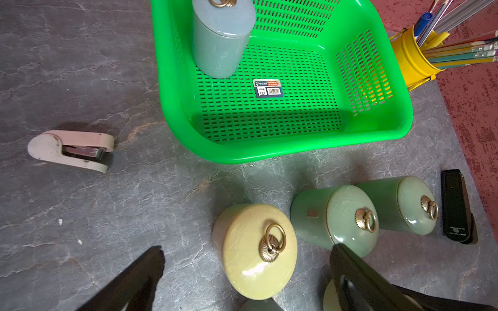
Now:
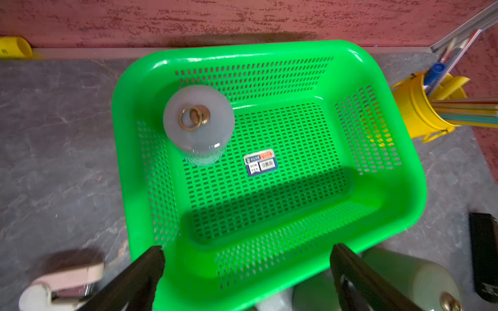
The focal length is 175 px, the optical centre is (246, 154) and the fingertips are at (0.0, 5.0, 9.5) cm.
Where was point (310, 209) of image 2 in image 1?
[310, 136]
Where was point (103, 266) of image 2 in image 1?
[114, 142]
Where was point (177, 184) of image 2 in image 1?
[191, 88]
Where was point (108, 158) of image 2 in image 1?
[124, 51]
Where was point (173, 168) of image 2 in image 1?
[187, 72]
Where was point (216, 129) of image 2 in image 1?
[240, 16]
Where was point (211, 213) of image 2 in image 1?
[220, 120]
